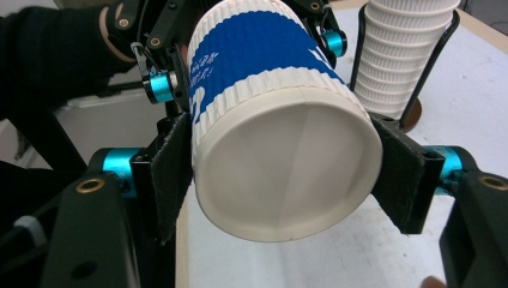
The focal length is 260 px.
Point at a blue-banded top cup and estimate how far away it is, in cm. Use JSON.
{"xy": [286, 144], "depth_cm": 7.8}
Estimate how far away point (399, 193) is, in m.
0.083
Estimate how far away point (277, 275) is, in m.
0.233
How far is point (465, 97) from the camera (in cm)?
35.2
